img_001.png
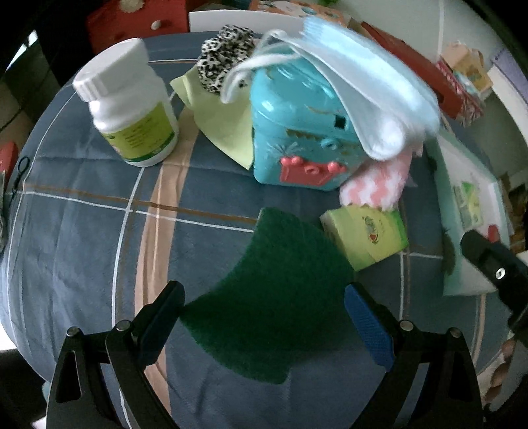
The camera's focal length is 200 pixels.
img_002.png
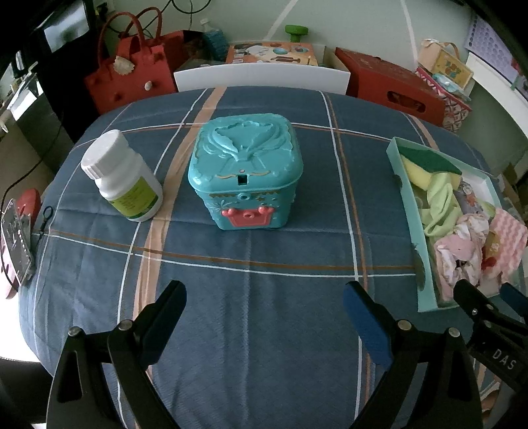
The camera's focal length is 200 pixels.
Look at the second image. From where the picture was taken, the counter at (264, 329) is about 159mm away.
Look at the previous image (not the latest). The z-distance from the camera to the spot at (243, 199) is 143mm.
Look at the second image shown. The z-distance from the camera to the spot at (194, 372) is 140mm.
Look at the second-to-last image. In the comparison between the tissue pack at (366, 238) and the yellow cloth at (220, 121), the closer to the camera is the tissue pack.
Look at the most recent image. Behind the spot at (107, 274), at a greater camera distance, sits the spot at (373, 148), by 77mm.
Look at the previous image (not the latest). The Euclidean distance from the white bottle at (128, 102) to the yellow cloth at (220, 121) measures 84mm.
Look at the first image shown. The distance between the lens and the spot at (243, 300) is 100mm.
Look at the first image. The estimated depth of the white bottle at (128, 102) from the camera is 94mm.
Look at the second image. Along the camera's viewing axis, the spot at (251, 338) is 156mm out.
